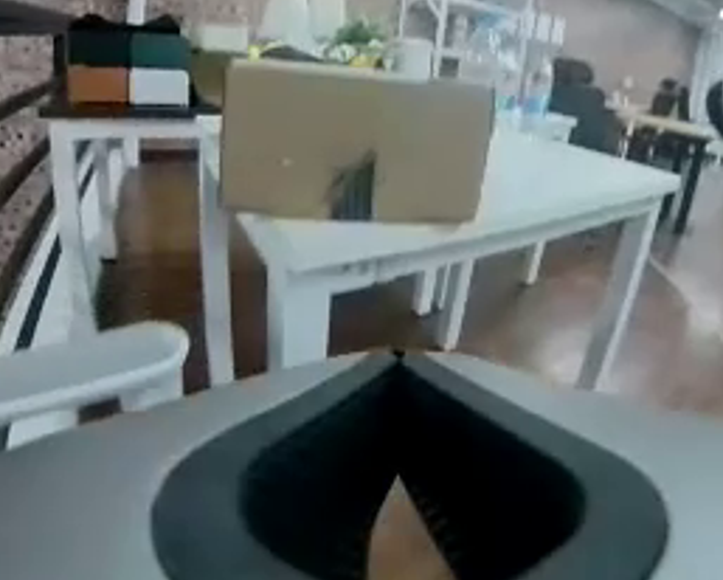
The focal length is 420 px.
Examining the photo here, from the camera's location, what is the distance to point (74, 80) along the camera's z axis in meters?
0.837

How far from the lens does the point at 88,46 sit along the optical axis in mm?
806

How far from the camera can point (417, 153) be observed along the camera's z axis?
380mm

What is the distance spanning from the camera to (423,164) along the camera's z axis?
1.267 ft

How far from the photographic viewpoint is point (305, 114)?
34.6cm

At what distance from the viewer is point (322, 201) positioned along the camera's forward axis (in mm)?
388

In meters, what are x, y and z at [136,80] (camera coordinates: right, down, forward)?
(-0.569, -0.483, 0.892)

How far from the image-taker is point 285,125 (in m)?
0.348

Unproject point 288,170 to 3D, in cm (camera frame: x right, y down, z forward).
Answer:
(-6.7, -10.5, 36.8)

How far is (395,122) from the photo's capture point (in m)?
0.362

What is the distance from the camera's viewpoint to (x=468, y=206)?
0.417 m
